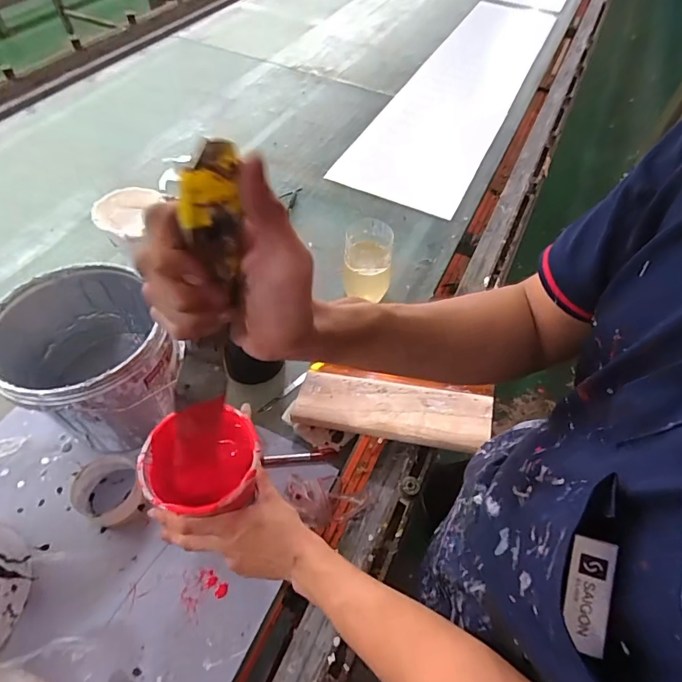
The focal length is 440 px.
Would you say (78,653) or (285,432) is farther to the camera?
(285,432)

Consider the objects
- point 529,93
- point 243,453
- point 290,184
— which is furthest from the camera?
point 529,93

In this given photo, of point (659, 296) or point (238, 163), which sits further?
point (659, 296)

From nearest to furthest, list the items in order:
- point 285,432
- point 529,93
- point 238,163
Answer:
1. point 238,163
2. point 285,432
3. point 529,93

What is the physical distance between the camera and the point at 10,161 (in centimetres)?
120.4

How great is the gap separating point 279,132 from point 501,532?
1.15m

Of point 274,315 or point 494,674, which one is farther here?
point 494,674

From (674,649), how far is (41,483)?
2.379 ft

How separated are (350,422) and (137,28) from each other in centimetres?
164.9

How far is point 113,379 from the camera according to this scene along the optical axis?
1.695 ft

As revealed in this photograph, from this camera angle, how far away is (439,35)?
5.193 feet

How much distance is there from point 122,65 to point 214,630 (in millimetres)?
1662

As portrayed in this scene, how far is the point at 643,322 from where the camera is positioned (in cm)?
23.3

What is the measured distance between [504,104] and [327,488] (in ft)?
5.98

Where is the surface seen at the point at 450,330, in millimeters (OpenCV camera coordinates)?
(83, -8, 330)

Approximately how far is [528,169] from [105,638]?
121.2 cm

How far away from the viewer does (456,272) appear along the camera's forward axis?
4.353 feet

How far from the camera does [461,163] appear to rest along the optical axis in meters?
1.70

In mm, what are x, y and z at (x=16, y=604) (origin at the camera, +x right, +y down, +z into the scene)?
(-374, 305, 529)

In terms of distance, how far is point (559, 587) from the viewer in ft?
0.60

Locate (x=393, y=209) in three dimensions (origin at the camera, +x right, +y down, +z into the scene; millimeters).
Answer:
(123, -302, 1007)

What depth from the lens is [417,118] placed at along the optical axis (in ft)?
4.64

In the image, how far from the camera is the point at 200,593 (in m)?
0.55
